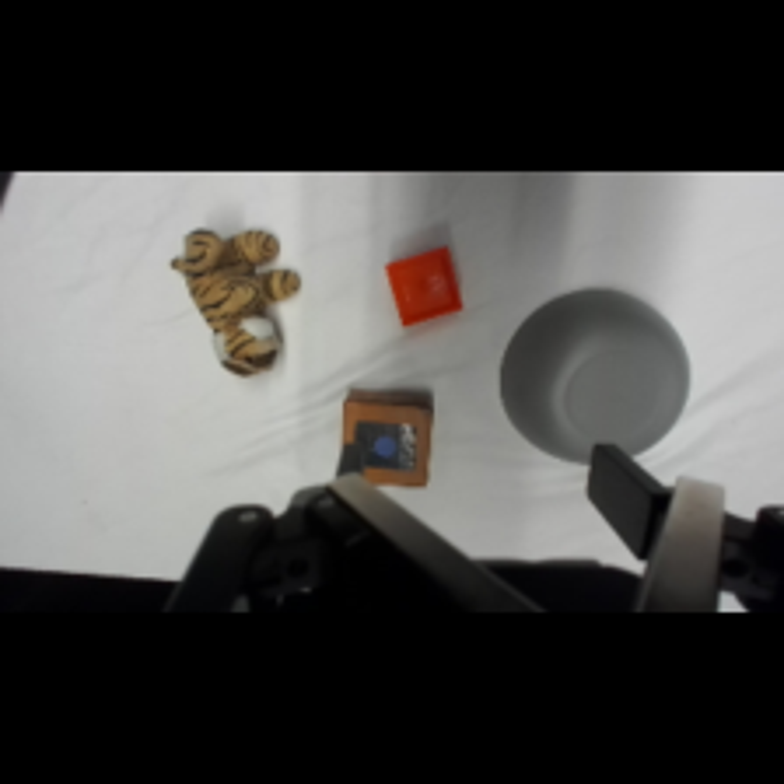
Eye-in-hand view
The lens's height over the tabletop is 43 cm.
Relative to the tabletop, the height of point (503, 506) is 0 cm.
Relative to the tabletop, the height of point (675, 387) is 6 cm.
